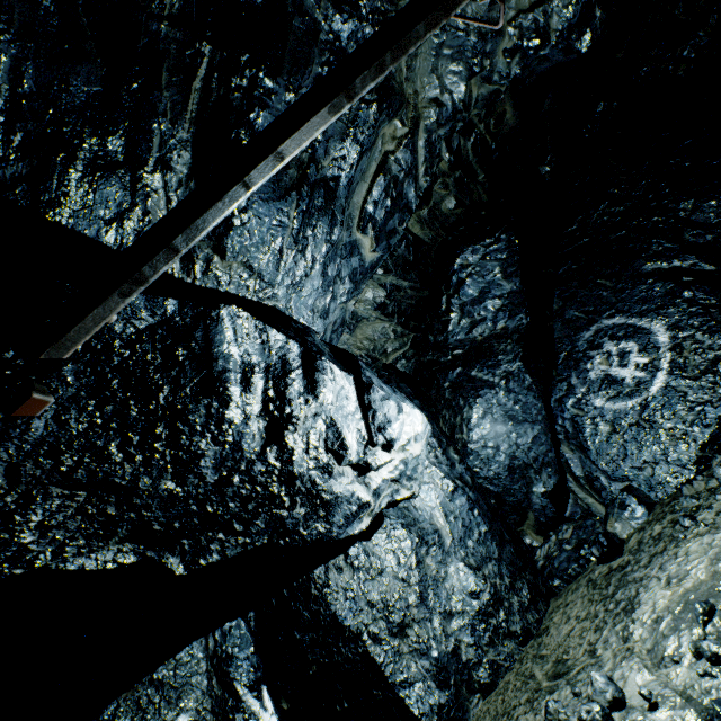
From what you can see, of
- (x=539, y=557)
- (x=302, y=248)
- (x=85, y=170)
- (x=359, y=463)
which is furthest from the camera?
(x=539, y=557)

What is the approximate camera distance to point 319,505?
3551mm

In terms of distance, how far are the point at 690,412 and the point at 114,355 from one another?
7783 mm

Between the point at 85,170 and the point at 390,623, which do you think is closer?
the point at 85,170

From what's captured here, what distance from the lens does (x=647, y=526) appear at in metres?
5.62

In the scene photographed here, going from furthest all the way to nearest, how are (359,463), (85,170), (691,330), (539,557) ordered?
(539,557) > (691,330) > (359,463) > (85,170)

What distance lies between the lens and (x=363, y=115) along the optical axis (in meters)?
4.23

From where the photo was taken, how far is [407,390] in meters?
8.12

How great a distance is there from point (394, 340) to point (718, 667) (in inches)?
262

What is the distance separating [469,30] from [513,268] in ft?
14.9

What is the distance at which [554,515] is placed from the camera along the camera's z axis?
735 cm

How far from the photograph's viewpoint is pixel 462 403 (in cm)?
785

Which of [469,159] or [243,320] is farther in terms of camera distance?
[469,159]

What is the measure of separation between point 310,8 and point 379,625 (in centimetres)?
739

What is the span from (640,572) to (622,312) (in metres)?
4.58

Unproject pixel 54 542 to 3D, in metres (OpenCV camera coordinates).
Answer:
(-1.67, 1.00, 1.97)

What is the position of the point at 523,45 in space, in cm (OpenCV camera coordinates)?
(200, -386, 442)

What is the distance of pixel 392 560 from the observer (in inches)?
230

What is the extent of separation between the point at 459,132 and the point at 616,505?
6845 mm

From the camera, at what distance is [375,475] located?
4270mm

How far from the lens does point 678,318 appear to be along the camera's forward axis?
6.24 metres

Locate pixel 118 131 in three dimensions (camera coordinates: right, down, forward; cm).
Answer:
(-182, -173, 272)
